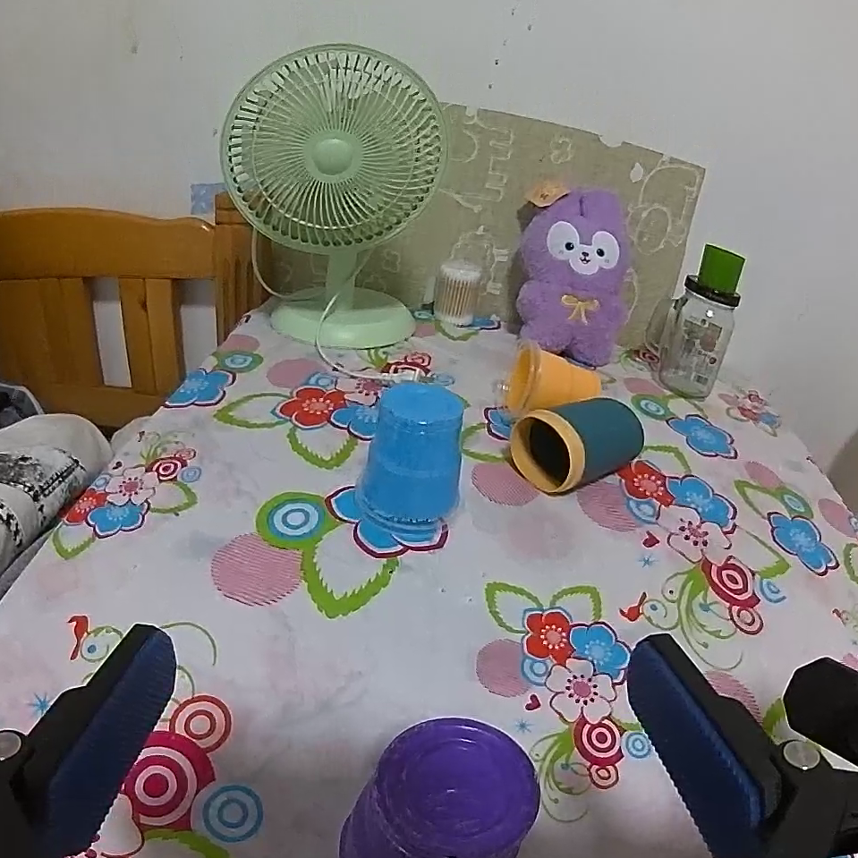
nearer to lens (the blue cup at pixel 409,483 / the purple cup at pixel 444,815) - the purple cup
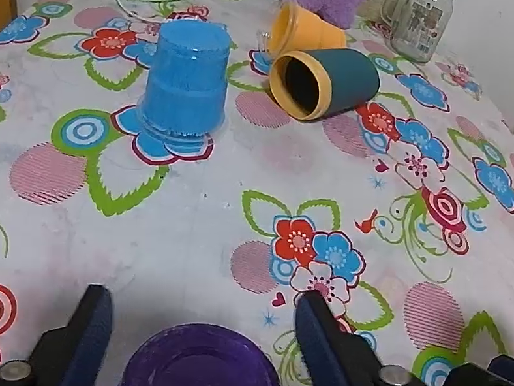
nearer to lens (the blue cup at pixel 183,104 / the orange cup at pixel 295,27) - the blue cup
